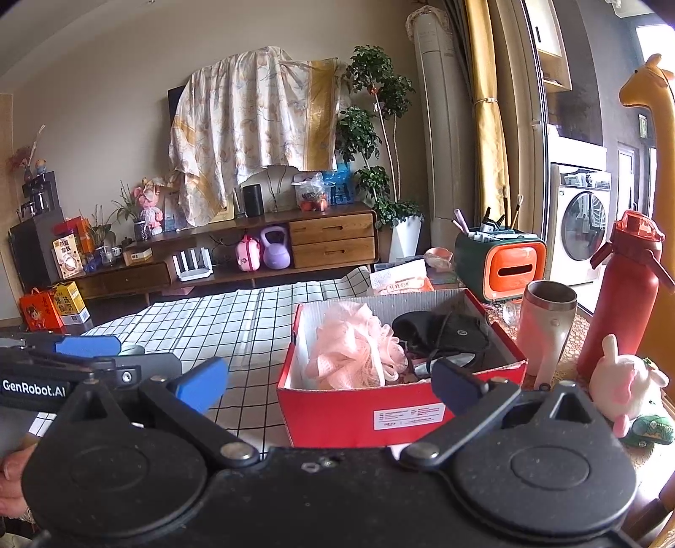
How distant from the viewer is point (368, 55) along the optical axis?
1.44 m

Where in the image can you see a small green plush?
(648, 428)

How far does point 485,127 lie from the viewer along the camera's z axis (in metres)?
1.40

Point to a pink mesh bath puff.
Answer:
(354, 349)

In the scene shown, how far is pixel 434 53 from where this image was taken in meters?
1.39

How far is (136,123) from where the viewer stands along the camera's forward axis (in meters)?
1.74

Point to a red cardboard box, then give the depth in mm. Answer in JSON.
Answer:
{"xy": [337, 411], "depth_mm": 310}

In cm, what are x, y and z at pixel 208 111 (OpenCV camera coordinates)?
(-80.0, -114.0, 169.7)

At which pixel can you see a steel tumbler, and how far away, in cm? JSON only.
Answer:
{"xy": [546, 333], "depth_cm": 34.5}

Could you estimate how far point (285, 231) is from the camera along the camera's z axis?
1.87 metres

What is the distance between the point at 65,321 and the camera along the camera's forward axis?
1790 millimetres

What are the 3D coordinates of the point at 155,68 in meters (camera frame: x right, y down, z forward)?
(-1.279, -1.589, 1.596)

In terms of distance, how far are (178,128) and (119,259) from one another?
1035 millimetres

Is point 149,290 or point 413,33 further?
point 149,290

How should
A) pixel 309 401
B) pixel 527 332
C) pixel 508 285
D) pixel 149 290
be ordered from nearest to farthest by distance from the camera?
1. pixel 309 401
2. pixel 527 332
3. pixel 508 285
4. pixel 149 290

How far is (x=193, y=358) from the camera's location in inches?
21.93

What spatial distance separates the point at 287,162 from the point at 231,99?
582 millimetres

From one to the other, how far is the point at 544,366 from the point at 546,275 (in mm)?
1679

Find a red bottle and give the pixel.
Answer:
(619,295)

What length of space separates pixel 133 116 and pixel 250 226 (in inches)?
52.10

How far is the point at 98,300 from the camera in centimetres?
200.0
